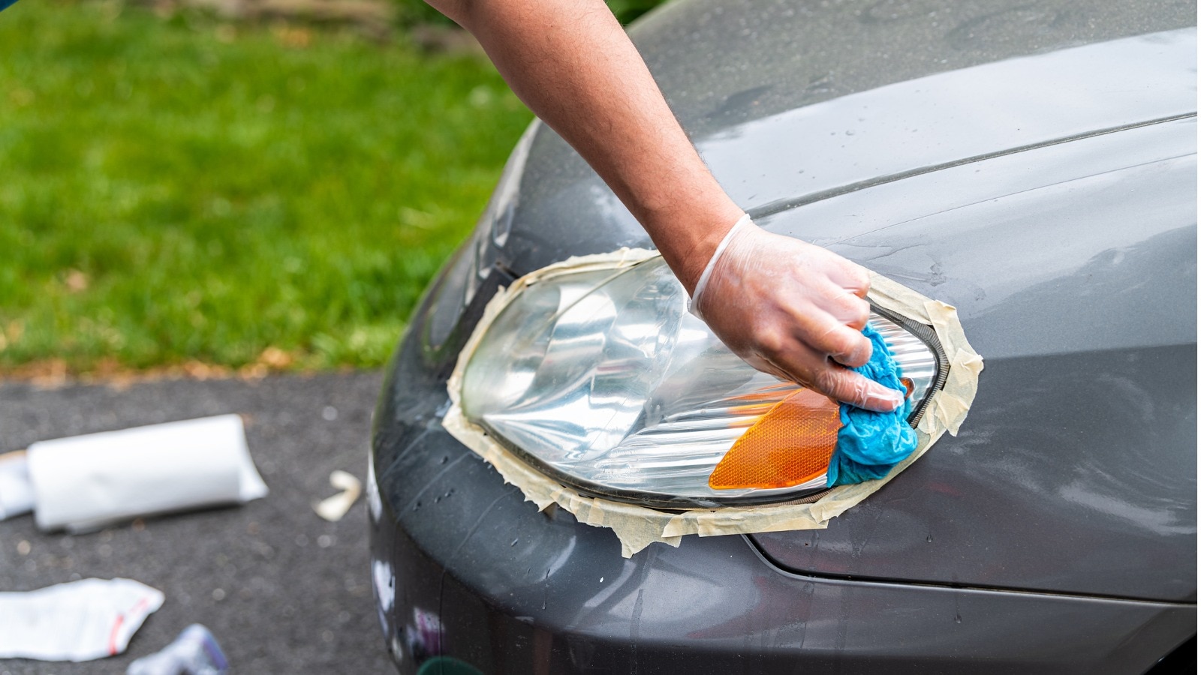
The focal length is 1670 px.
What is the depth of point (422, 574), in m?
1.57
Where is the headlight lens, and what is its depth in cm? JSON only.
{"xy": [652, 394], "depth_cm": 148.6}
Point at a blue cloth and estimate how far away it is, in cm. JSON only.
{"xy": [872, 427], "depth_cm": 134.4}
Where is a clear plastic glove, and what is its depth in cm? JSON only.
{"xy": [790, 313], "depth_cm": 131.1}
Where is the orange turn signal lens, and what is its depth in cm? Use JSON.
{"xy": [782, 445], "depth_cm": 140.2}
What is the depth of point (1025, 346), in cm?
134.8
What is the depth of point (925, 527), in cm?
135.6
